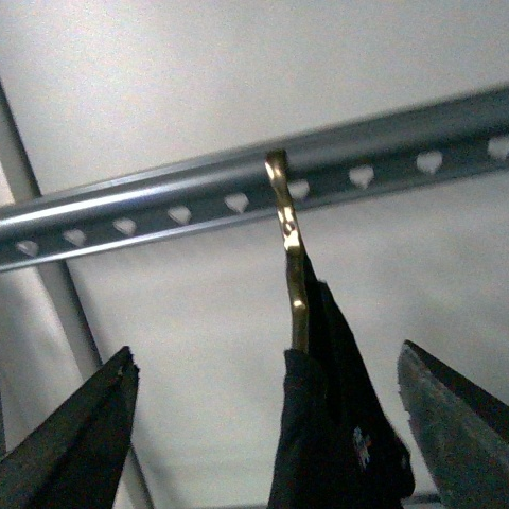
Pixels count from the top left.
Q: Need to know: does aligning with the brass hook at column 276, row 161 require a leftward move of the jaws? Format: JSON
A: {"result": false}
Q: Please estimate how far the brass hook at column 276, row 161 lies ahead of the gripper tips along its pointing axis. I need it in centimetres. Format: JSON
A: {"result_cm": 22.2}
